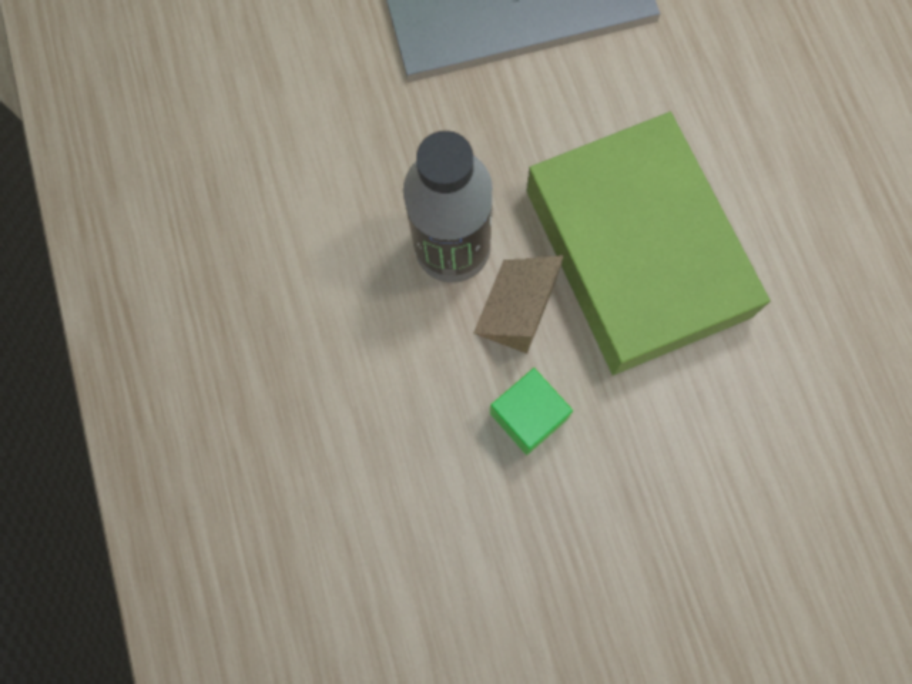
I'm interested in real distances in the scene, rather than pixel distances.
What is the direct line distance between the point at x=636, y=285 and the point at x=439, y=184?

15.0 centimeters

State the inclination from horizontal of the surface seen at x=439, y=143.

0 deg

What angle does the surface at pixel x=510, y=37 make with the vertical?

90 deg

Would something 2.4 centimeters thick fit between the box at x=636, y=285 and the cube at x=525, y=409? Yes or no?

yes

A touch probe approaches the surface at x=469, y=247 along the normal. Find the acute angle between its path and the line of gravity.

90 deg

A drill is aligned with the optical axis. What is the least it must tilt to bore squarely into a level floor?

14 deg

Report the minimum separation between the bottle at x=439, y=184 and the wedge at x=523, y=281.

0.9 centimeters

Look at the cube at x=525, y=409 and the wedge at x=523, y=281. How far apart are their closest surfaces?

1.6 centimeters

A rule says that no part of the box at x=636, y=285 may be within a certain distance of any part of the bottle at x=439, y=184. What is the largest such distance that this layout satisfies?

3.5 centimeters

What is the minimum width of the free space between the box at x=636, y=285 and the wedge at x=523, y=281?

0.6 centimeters

